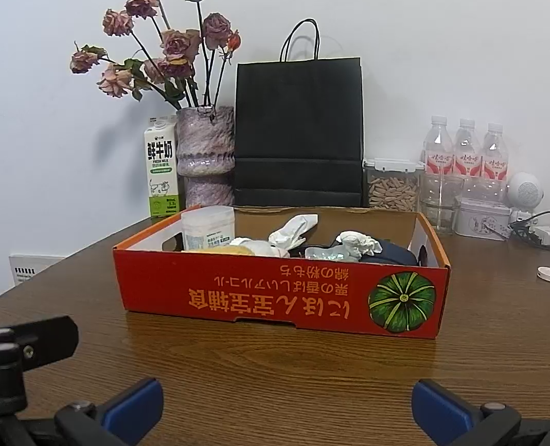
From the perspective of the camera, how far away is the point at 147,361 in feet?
0.980

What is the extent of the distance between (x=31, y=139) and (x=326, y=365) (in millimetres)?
1205

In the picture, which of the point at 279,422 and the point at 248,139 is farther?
the point at 248,139

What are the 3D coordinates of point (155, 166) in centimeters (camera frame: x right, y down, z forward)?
(-27.0, -13.5, 83.8)

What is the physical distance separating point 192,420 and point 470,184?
69.0 cm

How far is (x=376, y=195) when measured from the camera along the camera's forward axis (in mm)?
718

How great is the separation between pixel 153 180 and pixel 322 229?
0.470 m

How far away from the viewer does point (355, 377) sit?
272 millimetres

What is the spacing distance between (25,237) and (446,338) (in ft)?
4.398

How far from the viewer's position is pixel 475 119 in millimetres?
723

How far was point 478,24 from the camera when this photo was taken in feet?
2.195

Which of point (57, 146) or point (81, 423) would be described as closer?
point (81, 423)

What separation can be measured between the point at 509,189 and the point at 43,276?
2.871ft

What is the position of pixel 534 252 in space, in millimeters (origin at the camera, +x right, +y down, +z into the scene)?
(460, 32, 567)

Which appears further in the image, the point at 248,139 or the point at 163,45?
the point at 248,139

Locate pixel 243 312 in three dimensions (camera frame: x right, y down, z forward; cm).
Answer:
(-3.0, 8.4, 35.2)

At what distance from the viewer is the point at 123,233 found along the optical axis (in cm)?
73.1

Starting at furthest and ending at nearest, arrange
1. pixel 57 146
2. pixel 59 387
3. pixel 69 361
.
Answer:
1. pixel 57 146
2. pixel 69 361
3. pixel 59 387

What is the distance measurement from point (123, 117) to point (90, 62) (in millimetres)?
233

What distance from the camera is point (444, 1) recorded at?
0.677 metres

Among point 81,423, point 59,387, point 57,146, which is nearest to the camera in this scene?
point 81,423

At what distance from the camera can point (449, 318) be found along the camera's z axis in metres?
0.355

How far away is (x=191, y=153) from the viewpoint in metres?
0.783
